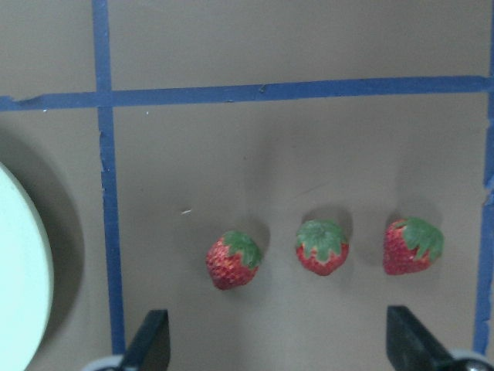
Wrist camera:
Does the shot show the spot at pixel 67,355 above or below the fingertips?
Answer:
below
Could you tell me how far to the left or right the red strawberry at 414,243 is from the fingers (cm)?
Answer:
7.8 cm to the right
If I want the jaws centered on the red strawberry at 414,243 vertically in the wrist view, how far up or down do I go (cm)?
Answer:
2.3 cm up
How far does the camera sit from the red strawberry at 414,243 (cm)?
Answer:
19.6 cm
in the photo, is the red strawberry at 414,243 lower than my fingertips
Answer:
no
